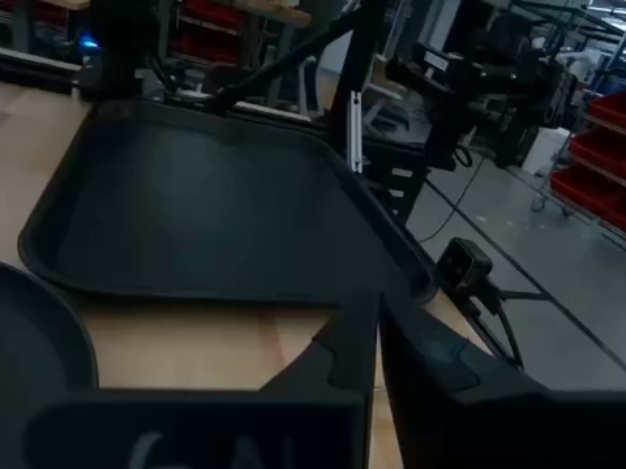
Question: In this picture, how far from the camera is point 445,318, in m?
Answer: Approximately 0.397 m.

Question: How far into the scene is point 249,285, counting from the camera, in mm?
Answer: 359 mm, roughly.

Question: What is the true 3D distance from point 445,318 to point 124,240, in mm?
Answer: roughly 298 mm

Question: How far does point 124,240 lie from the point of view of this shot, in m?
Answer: Roughly 0.369 m.

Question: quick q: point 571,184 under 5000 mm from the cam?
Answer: Yes

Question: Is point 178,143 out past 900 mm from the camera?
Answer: No

